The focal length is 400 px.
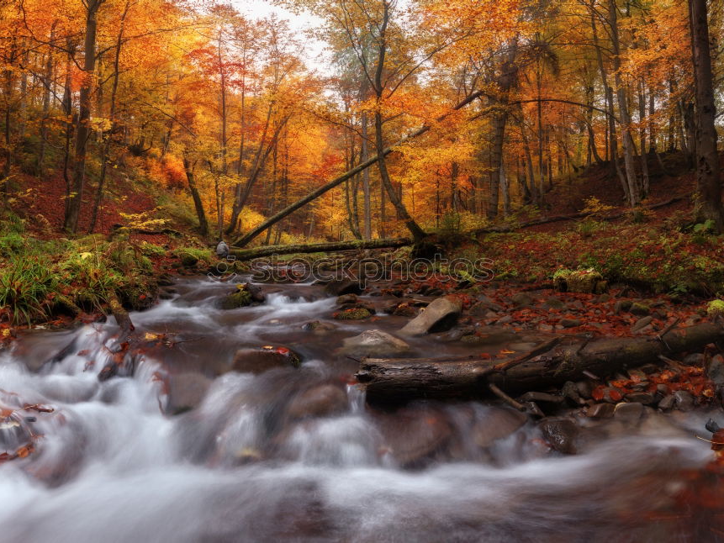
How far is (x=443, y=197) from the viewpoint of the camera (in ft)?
82.3

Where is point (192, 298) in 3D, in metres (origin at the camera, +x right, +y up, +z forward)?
(-3.61, -0.58, 8.36)

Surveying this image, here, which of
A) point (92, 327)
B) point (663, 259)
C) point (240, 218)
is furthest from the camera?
point (240, 218)

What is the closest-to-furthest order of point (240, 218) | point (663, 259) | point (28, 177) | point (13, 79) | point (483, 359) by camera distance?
point (483, 359) < point (663, 259) < point (13, 79) < point (28, 177) < point (240, 218)

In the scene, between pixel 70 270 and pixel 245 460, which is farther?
pixel 70 270

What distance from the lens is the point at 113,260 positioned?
300 inches

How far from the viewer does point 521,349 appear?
496 cm

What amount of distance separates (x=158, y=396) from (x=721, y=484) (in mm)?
4871

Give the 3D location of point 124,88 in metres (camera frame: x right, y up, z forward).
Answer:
(-9.49, 7.31, 15.59)

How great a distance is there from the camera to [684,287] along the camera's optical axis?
6028mm

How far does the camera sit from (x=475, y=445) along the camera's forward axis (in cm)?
357

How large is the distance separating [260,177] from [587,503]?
3017cm

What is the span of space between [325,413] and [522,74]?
1551 cm

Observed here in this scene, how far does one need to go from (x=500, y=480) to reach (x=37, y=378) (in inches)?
196

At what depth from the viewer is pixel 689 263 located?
649cm

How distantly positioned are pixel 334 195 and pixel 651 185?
18.4 metres

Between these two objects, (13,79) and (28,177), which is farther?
(28,177)

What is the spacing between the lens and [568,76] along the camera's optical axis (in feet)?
62.2

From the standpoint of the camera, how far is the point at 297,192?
31468mm

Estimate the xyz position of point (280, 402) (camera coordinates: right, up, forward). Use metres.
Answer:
(-0.90, -1.43, 4.33)

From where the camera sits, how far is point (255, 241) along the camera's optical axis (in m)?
24.3

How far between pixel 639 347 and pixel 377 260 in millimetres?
9232

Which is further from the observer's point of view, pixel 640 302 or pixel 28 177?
pixel 28 177
